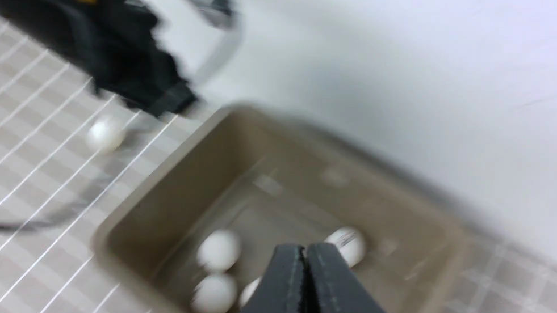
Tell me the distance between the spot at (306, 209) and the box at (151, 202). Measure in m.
0.180 m.
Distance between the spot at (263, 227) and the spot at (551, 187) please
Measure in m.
0.304 m.
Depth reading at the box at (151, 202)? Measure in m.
0.542 m.
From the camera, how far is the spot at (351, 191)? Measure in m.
0.554 m.
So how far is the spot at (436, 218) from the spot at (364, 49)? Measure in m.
0.176 m.
